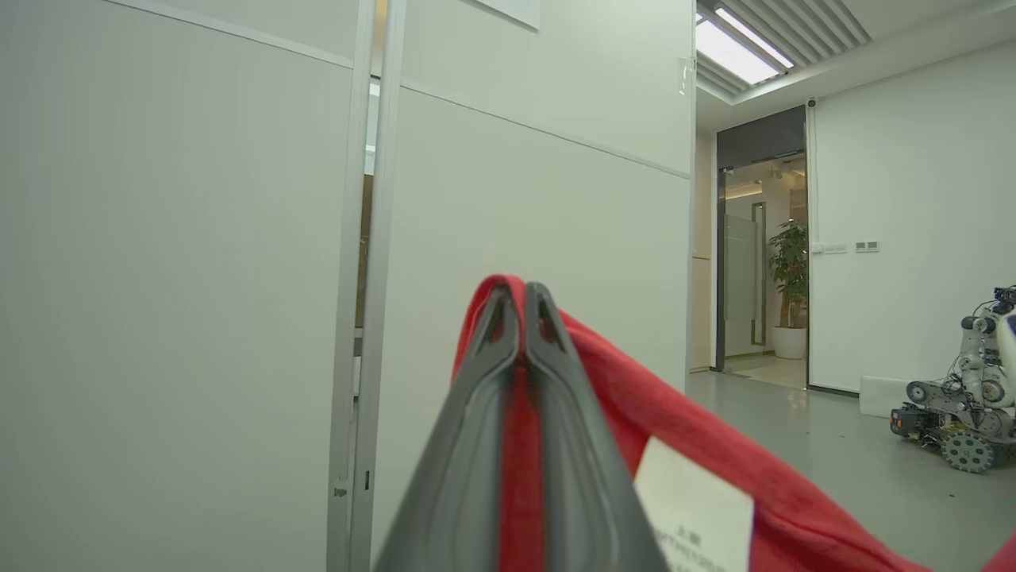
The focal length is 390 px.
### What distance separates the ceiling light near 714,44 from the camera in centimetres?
Roughly 287.5 centimeters

